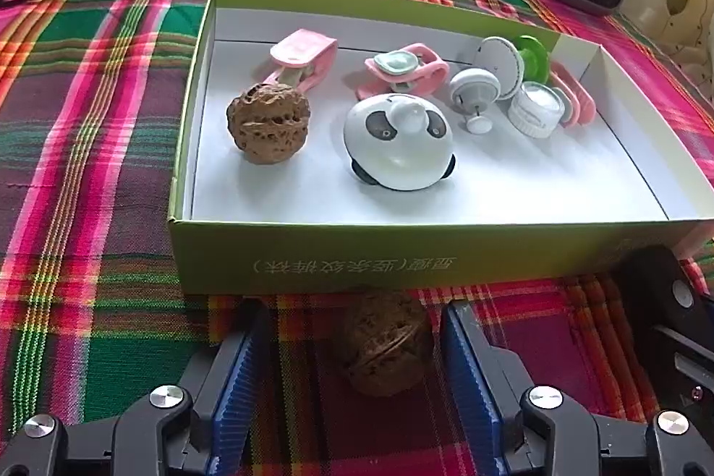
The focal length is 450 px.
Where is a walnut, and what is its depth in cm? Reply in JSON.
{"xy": [268, 119], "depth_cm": 14.9}
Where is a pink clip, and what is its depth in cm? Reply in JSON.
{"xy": [304, 57], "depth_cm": 17.6}
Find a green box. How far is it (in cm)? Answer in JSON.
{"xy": [565, 204], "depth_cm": 19.1}
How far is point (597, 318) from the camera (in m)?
0.153
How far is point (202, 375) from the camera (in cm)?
8.5
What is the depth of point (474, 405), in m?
0.085
